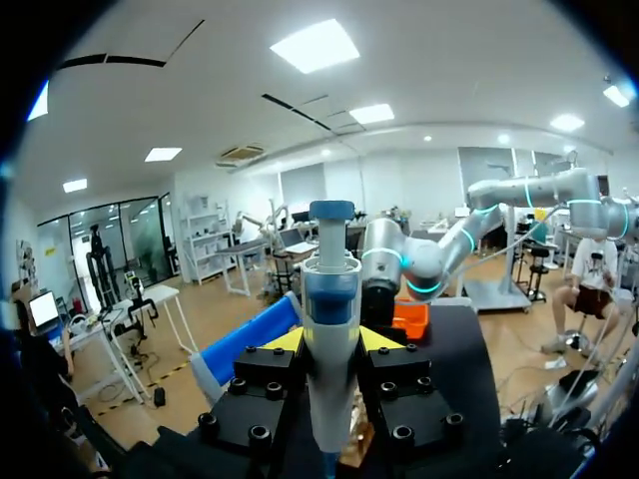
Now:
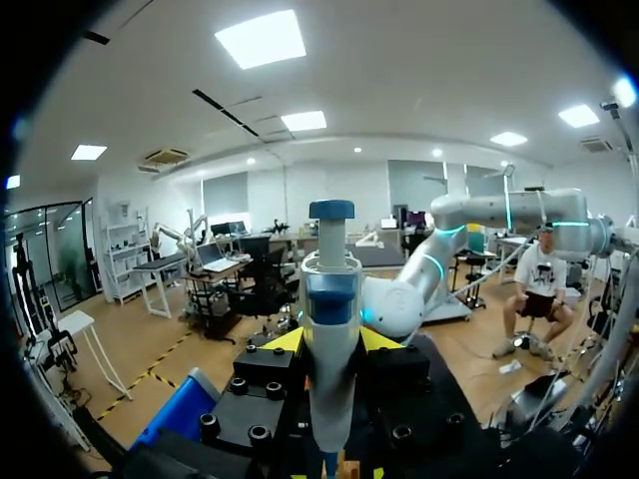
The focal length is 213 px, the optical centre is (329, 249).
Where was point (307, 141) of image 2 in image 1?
[378, 132]
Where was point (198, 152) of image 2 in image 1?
[273, 147]
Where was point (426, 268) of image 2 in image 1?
[459, 238]
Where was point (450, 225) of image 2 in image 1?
[485, 205]
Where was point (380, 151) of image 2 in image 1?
[450, 138]
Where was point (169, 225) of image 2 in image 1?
[251, 213]
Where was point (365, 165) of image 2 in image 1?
[437, 152]
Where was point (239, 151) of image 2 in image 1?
[313, 144]
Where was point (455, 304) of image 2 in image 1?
[516, 295]
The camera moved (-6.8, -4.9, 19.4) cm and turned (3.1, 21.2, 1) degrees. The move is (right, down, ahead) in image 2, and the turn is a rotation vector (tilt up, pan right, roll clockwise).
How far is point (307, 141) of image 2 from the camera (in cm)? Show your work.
In image 1: (378, 132)
Lens distortion: too large to triangulate
Estimated depth: about 341.9 cm
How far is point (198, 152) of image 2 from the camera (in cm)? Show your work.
In image 1: (273, 147)
Lens distortion: too large to triangulate
Estimated depth: about 315.1 cm
